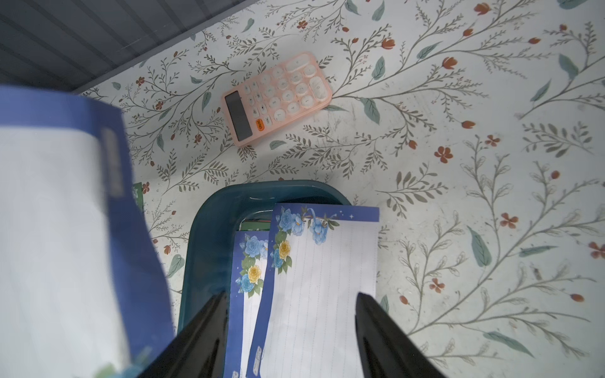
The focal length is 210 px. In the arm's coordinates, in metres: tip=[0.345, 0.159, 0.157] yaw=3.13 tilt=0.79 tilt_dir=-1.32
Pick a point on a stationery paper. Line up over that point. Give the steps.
Stationery paper: pixel (322, 238)
Where the gripper would land: (323, 281)
Gap right in the picture ≈ 0.001 m
Gap up in the picture ≈ 0.034 m
Picture right, in the arm's axes = (cos(yaw), sin(yaw)) = (cos(3.13), sin(3.13)) = (-1.000, 0.012)
Picture up, in the arm's axes = (-sin(yaw), cos(yaw)) = (-0.012, -1.000)
Move = gap right * picture right + gap up * picture up = 0.001 * (-1.000, 0.012) + 0.034 * (-0.012, -1.000) = (-0.001, -0.034) m
Goal = tip + move = (0.345, 0.159) + (-0.001, -0.034) = (0.344, 0.125) m
Distance to move = sqrt((-0.001)^2 + (-0.034)^2) = 0.034 m
Already lined up (within 0.02 m)? 0.034 >= 0.02, so no
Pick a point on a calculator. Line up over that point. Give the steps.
Calculator: pixel (288, 92)
Where the gripper would land: (323, 281)
Gap right in the picture ≈ -0.041 m
Gap up in the picture ≈ 0.213 m
Picture right, in the arm's axes = (cos(yaw), sin(yaw)) = (cos(3.13), sin(3.13)) = (-1.000, 0.012)
Picture up, in the arm's axes = (-sin(yaw), cos(yaw)) = (-0.012, -1.000)
Move = gap right * picture right + gap up * picture up = -0.041 * (-1.000, 0.012) + 0.213 * (-0.012, -1.000) = (0.038, -0.213) m
Goal = tip + move = (0.345, 0.159) + (0.038, -0.213) = (0.383, -0.054) m
Distance to move = sqrt(0.038^2 + (-0.213)^2) = 0.216 m
Already lined up (within 0.02 m)? 0.216 >= 0.02, so no
